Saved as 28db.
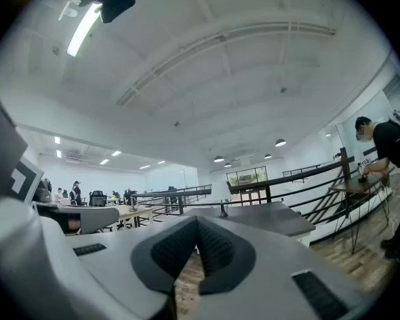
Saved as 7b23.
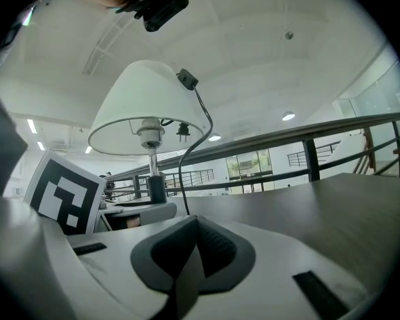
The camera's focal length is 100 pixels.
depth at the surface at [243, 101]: 3.40 m.
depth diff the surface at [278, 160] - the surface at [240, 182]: 3.87 m.
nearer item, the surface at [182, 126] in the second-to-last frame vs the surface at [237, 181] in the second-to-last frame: The surface at [182, 126] in the second-to-last frame.
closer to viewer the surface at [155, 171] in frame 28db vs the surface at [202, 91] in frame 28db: The surface at [202, 91] in frame 28db.
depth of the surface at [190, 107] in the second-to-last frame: 3.07 m.
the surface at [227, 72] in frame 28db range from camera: 1.98 m.
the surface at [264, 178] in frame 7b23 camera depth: 0.49 m.
